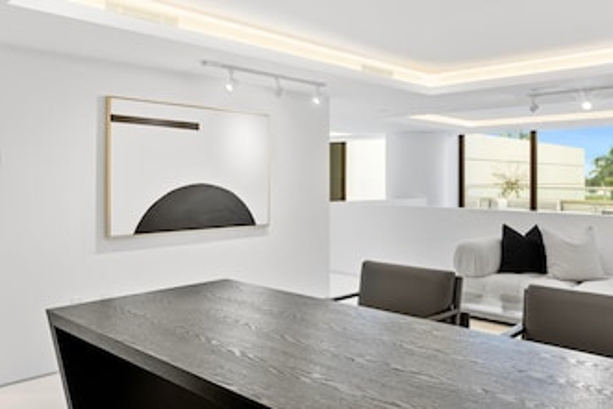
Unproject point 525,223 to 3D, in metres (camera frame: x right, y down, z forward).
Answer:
(2.07, 0.17, 5.56)

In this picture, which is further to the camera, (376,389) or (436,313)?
(436,313)

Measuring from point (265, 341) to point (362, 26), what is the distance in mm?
2697

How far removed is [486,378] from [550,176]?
28.3ft

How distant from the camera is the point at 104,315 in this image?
216 centimetres

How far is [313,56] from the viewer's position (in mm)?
4528

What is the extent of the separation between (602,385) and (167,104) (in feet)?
12.5

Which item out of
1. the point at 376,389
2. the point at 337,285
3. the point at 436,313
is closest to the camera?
the point at 376,389

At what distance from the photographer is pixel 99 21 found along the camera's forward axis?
324 cm

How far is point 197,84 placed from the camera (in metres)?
4.79

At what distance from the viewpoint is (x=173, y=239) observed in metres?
4.71

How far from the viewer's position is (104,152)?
4247 mm

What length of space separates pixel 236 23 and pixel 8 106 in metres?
1.53

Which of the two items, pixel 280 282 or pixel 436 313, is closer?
pixel 436 313

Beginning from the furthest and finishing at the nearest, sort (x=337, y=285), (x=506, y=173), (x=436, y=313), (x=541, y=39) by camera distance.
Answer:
1. (x=506, y=173)
2. (x=337, y=285)
3. (x=541, y=39)
4. (x=436, y=313)

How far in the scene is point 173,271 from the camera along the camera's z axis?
15.5ft

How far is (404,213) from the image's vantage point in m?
6.85

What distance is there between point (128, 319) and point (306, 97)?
3932 mm

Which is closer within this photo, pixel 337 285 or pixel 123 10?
pixel 123 10

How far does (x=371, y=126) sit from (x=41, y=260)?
5596 mm

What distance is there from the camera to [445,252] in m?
6.38

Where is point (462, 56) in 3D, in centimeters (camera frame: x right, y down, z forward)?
(127, -120, 476)

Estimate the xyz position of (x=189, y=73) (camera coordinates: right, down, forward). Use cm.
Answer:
(-92, -104, 468)
